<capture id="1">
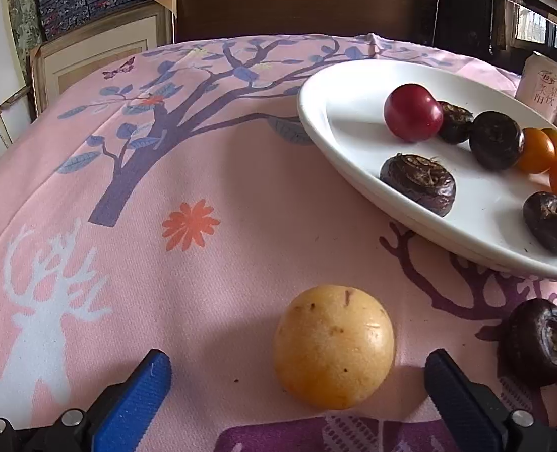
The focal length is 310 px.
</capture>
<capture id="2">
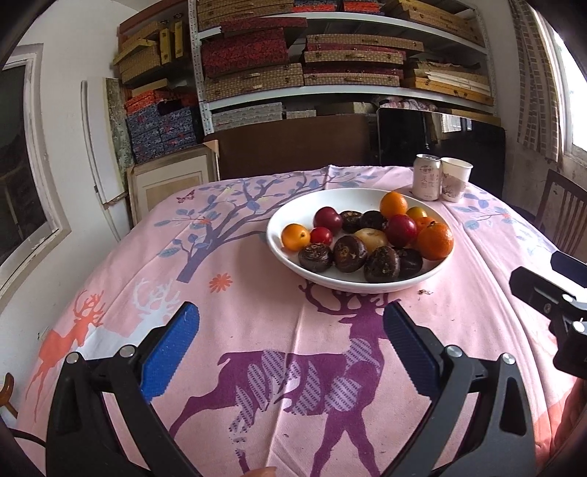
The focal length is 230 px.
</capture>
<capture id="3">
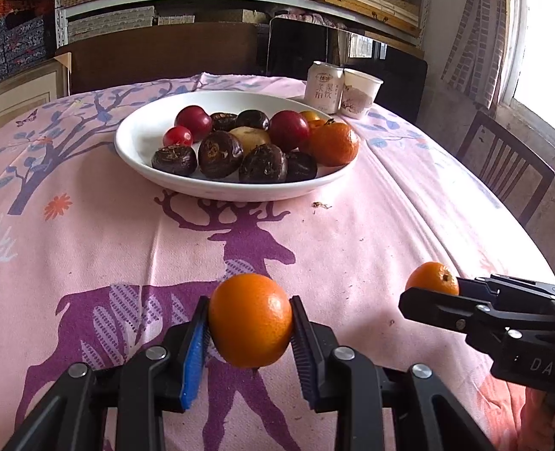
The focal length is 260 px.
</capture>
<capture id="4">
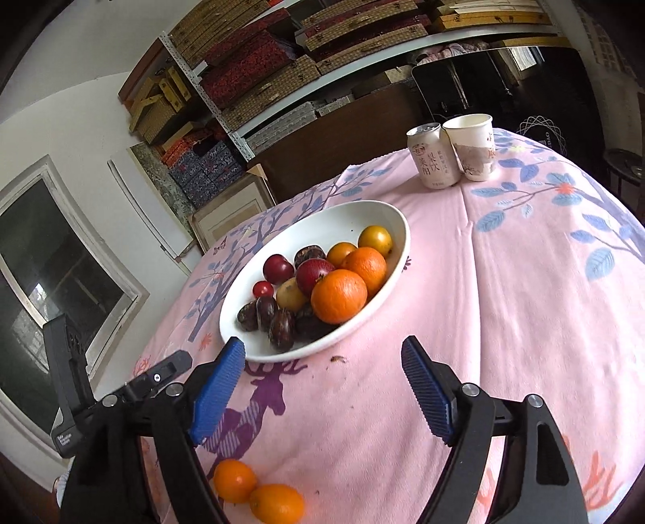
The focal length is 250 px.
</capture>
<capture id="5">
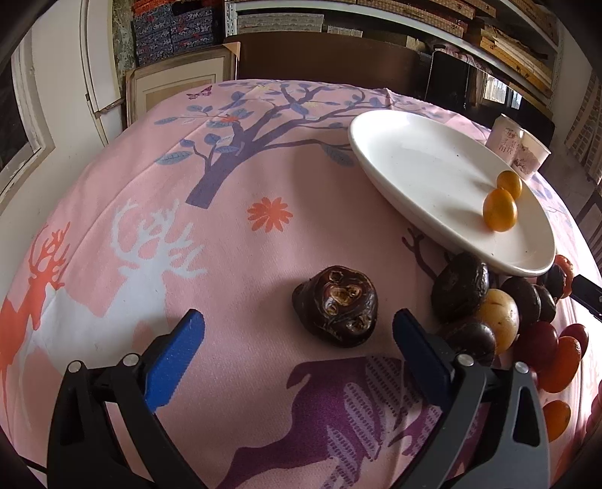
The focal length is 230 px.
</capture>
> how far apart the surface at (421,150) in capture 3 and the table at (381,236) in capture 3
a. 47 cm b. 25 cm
b
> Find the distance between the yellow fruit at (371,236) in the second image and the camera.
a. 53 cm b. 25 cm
b
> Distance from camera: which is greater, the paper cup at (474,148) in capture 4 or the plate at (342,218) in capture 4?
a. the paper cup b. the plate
b
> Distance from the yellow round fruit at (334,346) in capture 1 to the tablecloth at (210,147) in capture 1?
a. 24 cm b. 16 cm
b
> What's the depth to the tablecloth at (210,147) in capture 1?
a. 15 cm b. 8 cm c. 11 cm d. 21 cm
d
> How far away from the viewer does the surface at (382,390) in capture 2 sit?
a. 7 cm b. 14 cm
b
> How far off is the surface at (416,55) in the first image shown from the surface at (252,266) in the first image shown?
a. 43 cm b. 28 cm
a
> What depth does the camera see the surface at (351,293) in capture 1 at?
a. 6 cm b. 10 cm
b
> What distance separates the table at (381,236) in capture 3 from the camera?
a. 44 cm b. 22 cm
b
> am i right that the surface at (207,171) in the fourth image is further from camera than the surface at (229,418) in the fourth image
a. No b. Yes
b
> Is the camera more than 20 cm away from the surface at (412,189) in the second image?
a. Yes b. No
a
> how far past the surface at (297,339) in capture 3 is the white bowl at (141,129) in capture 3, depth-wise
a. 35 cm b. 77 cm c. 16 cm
c
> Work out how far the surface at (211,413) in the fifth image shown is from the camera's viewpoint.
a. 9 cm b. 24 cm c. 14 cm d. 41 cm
a
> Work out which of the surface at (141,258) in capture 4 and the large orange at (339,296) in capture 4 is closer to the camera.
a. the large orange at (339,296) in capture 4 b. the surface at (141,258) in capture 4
a
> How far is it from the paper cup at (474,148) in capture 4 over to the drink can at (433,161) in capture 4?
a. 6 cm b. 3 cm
a
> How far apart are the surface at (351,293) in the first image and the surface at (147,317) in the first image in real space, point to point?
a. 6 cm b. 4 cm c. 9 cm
c
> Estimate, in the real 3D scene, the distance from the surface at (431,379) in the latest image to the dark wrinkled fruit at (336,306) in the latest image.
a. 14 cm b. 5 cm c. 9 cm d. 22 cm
b
